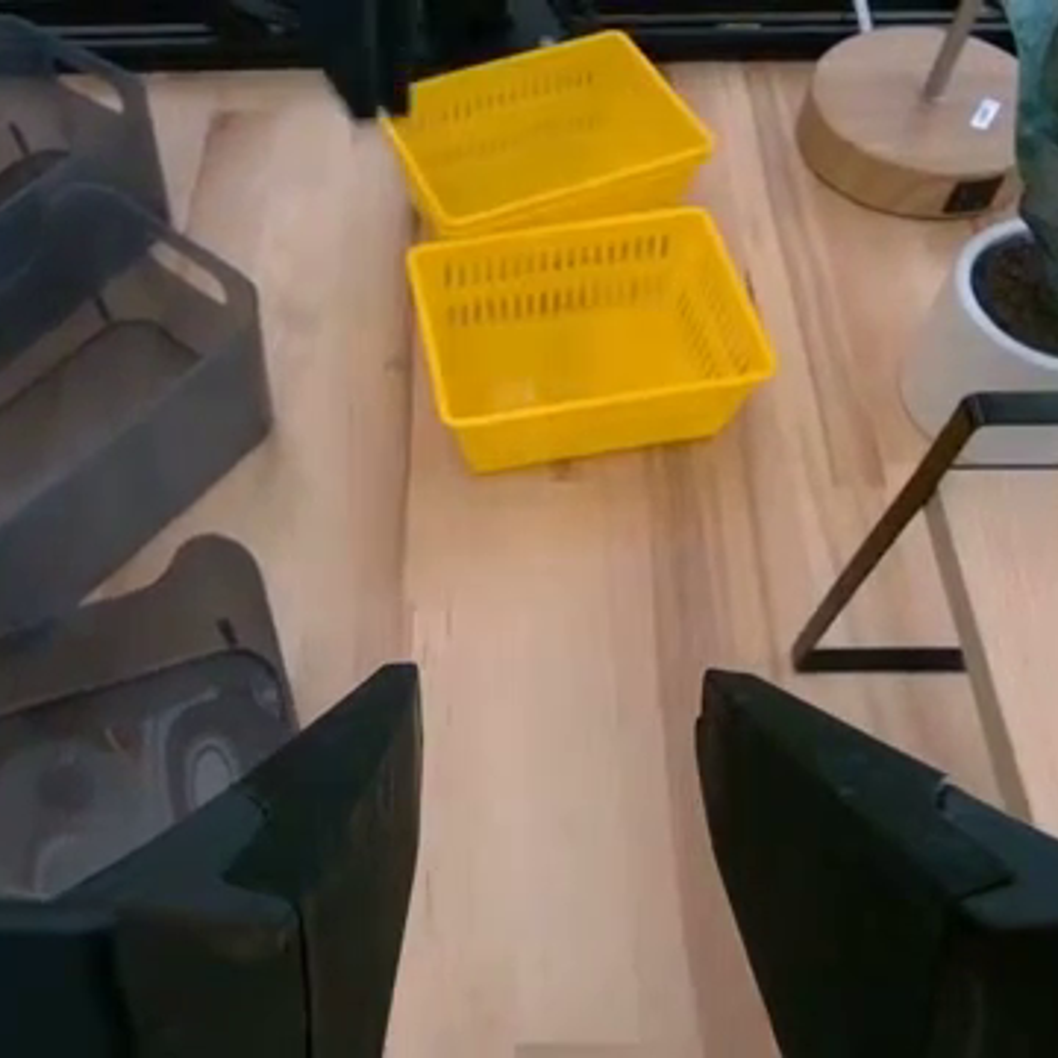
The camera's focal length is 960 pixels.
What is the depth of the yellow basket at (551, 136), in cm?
53.9
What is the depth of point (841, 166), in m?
0.558
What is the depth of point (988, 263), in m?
0.439
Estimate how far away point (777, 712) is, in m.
0.092
